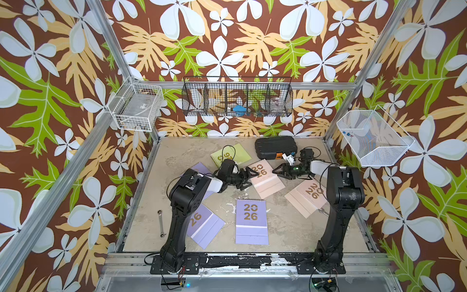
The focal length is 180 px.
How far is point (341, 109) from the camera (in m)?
1.065
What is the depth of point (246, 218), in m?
0.873
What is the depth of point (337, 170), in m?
0.591
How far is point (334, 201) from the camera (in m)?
0.570
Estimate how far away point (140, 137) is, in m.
1.079
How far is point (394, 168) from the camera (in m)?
0.741
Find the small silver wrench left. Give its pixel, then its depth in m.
(159, 212), 0.902 m
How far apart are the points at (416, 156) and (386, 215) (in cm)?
29.1
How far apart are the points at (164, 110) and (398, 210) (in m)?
1.263
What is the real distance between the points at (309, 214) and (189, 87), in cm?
90.4
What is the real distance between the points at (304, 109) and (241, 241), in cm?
83.9
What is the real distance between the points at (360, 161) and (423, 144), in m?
0.190
